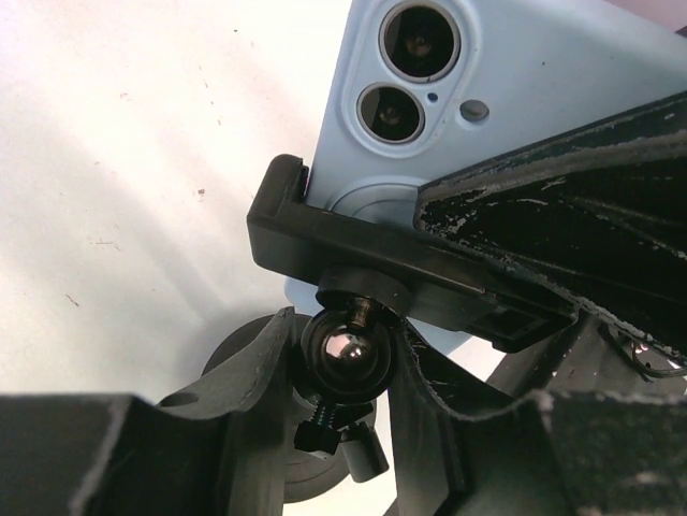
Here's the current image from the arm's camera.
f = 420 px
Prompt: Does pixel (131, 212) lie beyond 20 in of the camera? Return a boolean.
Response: false

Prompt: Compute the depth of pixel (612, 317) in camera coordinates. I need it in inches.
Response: 4.0 in

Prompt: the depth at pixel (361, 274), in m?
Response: 0.121 m

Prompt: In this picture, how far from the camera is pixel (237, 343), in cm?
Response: 27.2 cm

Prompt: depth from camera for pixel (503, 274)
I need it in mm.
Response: 119 mm

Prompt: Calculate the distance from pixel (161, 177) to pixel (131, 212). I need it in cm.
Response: 3.2 cm

